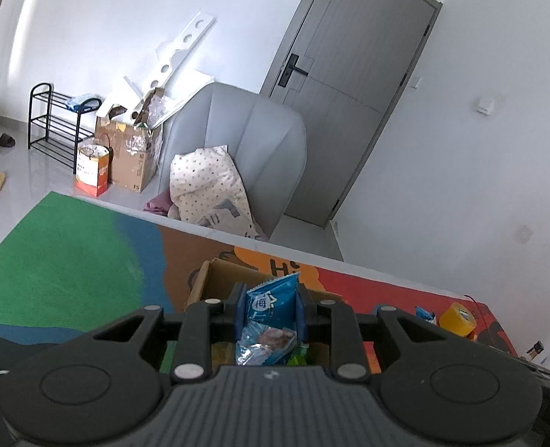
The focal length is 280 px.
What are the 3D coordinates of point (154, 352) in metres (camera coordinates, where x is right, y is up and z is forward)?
(-0.038, -0.041, 0.074)

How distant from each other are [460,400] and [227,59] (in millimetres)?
1839

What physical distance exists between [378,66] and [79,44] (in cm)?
209.6

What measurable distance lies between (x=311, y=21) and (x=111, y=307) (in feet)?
5.933

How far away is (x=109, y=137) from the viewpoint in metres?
1.389

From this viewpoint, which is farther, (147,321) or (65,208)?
(65,208)

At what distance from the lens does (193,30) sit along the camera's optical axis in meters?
1.344

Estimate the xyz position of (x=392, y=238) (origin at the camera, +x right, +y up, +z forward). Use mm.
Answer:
(634, -78, 1407)

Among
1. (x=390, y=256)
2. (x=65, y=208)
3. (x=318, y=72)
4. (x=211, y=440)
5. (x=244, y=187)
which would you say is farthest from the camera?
(x=318, y=72)

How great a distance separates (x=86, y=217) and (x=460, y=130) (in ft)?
4.760

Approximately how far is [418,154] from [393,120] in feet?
1.512

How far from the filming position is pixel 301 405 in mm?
48

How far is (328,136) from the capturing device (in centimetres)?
183.6

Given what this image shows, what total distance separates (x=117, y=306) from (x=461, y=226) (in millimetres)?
1178

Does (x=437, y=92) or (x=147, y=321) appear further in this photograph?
(x=437, y=92)

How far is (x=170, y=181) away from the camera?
2.658 feet

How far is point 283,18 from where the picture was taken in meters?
1.377

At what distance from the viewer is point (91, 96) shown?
1.348 m

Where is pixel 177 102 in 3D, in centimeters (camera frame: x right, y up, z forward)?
(-59.5, 73.9, 150.7)

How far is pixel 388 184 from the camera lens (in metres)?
1.576

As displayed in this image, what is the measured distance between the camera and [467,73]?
3.378 ft

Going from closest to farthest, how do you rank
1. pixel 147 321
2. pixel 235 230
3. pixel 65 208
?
pixel 147 321 < pixel 65 208 < pixel 235 230

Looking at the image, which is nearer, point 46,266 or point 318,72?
point 46,266
